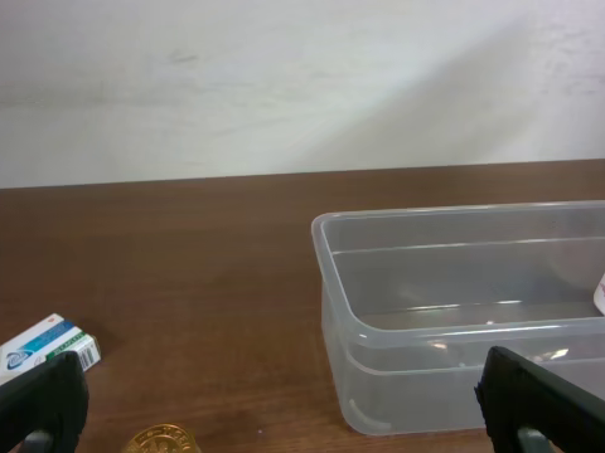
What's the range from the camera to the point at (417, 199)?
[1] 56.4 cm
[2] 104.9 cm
1
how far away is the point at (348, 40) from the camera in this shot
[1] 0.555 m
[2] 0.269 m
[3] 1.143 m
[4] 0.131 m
1
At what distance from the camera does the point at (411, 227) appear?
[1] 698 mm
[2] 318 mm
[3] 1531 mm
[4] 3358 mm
2
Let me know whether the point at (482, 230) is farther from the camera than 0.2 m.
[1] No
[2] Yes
2
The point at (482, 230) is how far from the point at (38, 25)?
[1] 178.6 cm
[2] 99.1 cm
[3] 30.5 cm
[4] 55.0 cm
4
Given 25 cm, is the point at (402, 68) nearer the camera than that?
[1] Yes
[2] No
2
